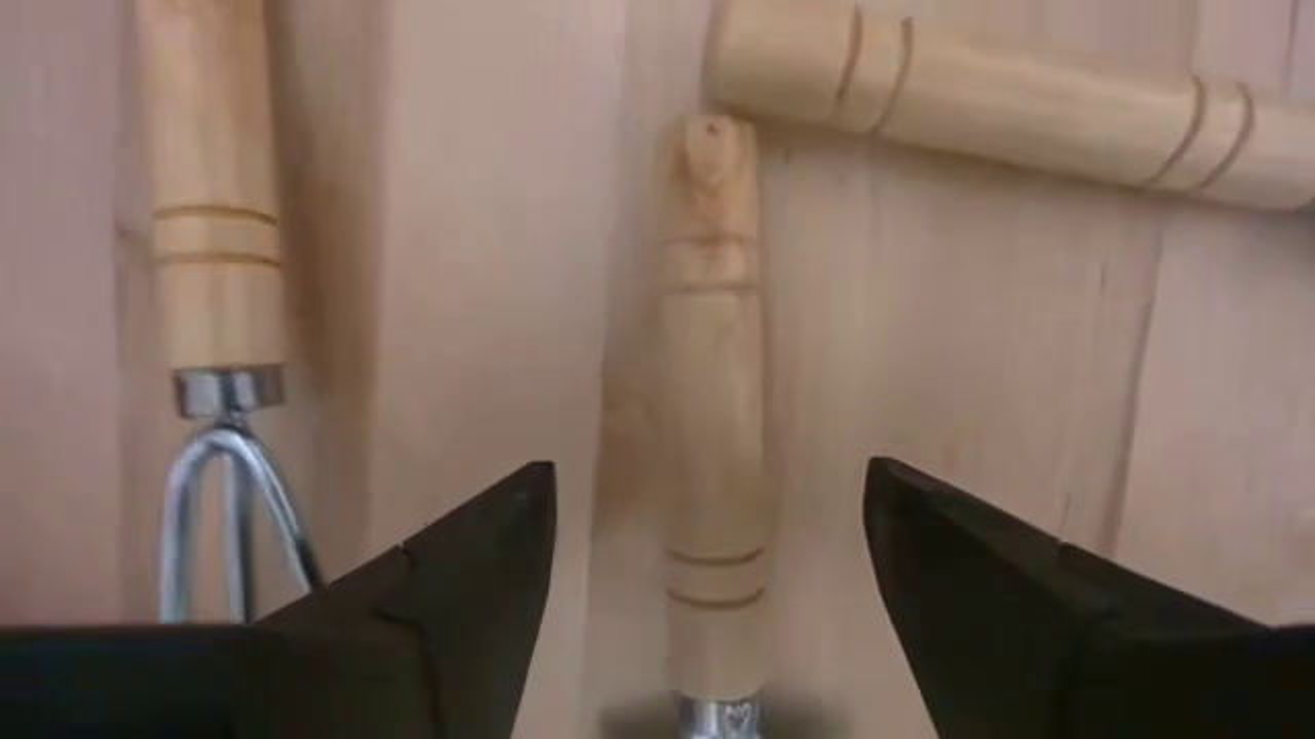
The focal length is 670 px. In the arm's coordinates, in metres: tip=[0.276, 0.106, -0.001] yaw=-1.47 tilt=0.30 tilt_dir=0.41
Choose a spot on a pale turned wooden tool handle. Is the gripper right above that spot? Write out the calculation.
Pale turned wooden tool handle: at (720, 506)
Spot straight below the gripper: (716, 486)
Error right in the image: about 0.001 m
Error up in the image: about -0.004 m
Image right, in the arm's axes = (cos(yaw), sin(yaw)) = (cos(-1.47), sin(-1.47)) = (0.101, -0.995)
Image up, in the arm's axes = (-sin(yaw), cos(yaw)) = (0.995, 0.101)
Move = error right * image right + error up * image up = 0.001 * (0.101, -0.995) + (-0.004) * (0.995, 0.101) = (-0.004, -0.001) m
Goal = tip + move = (0.276, 0.106) + (-0.004, -0.001) = (0.272, 0.105) m
Length of the move = sqrt((-0.004)^2 + (-0.001)^2) = 0.004 m
Lined up (within 0.02 m)? 0.004 < 0.02, so yes
